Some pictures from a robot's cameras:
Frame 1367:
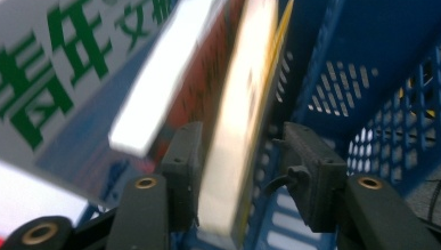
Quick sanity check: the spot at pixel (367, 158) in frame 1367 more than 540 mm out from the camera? no
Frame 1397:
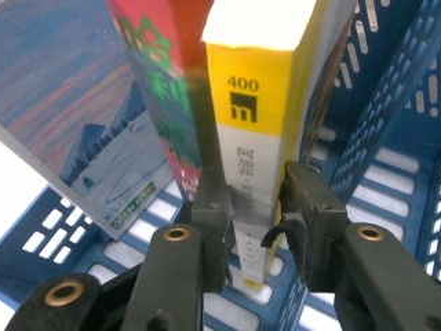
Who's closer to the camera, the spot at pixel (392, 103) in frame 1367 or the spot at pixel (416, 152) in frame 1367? the spot at pixel (416, 152) in frame 1367
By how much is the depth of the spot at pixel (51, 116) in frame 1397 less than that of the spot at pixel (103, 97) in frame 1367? 35 mm
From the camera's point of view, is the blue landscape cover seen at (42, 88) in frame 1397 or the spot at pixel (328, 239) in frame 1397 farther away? the blue landscape cover seen at (42, 88) in frame 1397
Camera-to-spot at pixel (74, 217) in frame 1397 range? ~255 mm
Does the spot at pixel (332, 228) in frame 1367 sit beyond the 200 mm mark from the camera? no
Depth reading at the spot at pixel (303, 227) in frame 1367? ~294 mm
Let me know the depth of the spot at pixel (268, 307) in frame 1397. ~226 mm
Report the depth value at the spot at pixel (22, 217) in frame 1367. ~324 mm
